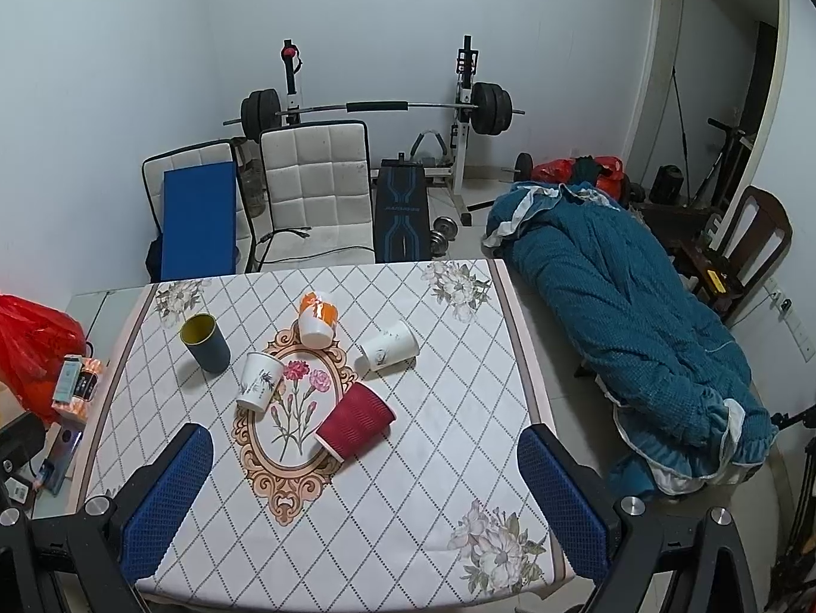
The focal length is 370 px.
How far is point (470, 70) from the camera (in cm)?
165.3
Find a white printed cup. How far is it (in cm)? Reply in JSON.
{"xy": [261, 381], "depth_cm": 58.6}
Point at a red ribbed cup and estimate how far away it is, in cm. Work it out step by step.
Position in the image: (354, 420)
Edge pixels: (332, 450), (380, 398)
Size in pixels = sqrt((380 - 332)^2 + (450 - 398)^2) = 71 px
Real size: about 10.5 cm
Depth = focal length * real size / size in pixels = 370 * 10.5 / 71 = 54.7 cm
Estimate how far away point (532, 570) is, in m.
0.412
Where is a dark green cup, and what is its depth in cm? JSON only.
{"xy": [205, 343], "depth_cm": 59.0}
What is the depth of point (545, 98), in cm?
193.3
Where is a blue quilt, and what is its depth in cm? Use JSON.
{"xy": [630, 322], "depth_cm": 108.1}
